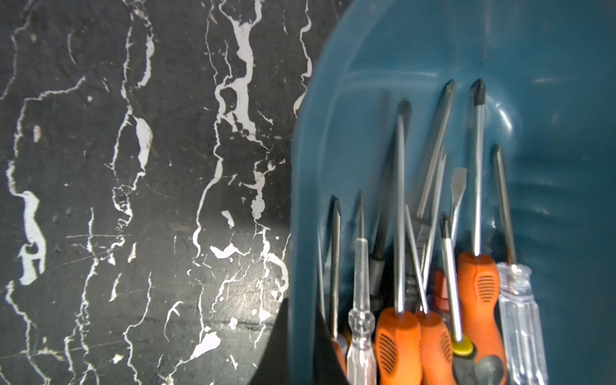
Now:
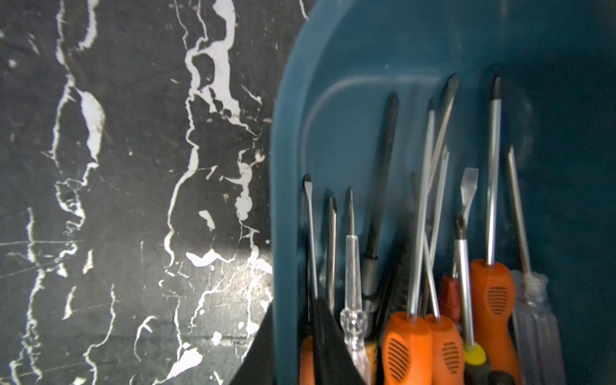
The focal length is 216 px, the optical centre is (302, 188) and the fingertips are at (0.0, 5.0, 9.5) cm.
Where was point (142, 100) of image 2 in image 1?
[181, 124]
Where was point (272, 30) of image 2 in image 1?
[281, 68]
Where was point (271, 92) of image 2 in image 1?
[281, 115]
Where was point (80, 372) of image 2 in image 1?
[119, 349]
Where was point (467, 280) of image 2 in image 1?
[453, 274]
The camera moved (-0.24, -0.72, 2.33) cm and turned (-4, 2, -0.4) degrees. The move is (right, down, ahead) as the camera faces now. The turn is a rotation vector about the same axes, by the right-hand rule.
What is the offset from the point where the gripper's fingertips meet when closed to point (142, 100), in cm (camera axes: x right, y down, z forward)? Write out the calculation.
In image 1: (181, 124)
Lens distortion: small
With the camera's turn undone = (181, 124) rotated by (4, -2, 0.4) degrees = (168, 105)
Shift in x = 168 − 142 = 26 px
Pixels from centre = 168 − 302 = -134 px
Depth = (focal length × move right − pixels from centre × move ahead) ÷ shift = (216 × (-0.24) − (-134) × 2.33) ÷ 26 = (-51.84 − (-312.22)) ÷ 26 = 260.38 ÷ 26 = 10.0 cm
Right of the camera ≈ -7.5 cm
Down from the camera ≈ -3.8 cm
From the fingertips = (right, down, depth) − fingertips = (-7.5, -3.8, 10.0) − (0.0, 5.0, 9.5) = (-7.5, -8.8, 0.5) cm
If I closed now, would that point be between the fingertips? no
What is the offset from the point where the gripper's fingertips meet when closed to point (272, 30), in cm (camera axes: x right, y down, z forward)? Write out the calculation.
In image 1: (281, 68)
Lens distortion: small
With the camera's turn undone = (281, 68) rotated by (4, -2, 0.4) degrees = (273, 47)
Shift in y = 47 − 30 = 17 px
Pixels from centre = 47 − 188 = -141 px
Depth = (focal length × move down − pixels from centre × move ahead) ÷ shift = (216 × (-0.72) − (-141) × 2.33) ÷ 17 = (-155.52 − (-328.53)) ÷ 17 = 173.01 ÷ 17 = 10.2 cm
Right of the camera ≈ -1.4 cm
Down from the camera ≈ -7.0 cm
From the fingertips = (right, down, depth) − fingertips = (-1.4, -7.0, 10.2) − (0.0, 5.0, 9.5) = (-1.4, -12.0, 0.7) cm
If I closed now, would that point be between the fingertips? no
